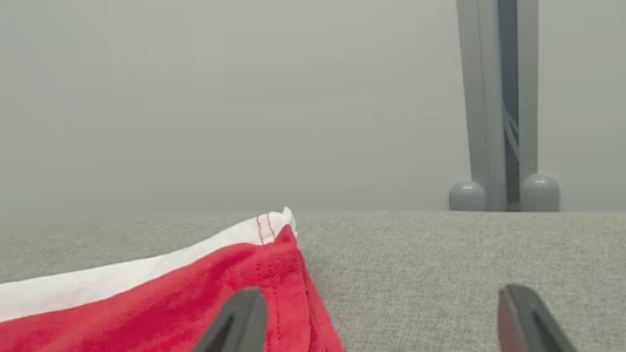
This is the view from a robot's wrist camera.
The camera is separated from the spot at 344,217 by 33.0 cm.
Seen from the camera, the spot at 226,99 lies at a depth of 64.9 cm.
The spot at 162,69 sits 66.1 cm from the camera.
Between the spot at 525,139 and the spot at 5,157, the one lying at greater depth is the spot at 5,157.
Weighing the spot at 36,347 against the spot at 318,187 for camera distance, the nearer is the spot at 36,347.
